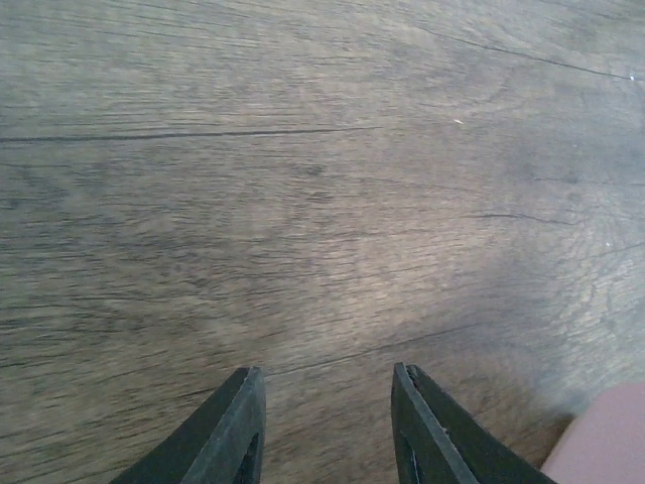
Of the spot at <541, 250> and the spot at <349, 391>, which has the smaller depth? The spot at <349, 391>.
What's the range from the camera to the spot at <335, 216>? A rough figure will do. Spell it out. Five inches.
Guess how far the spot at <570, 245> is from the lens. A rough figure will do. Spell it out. Eight inches.
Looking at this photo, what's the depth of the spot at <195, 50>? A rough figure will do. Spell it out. Five inches.
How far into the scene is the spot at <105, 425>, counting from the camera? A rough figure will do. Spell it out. Four inches.
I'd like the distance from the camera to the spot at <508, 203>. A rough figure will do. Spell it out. Seven inches.
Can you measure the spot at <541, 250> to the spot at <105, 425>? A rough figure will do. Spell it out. Seven inches.
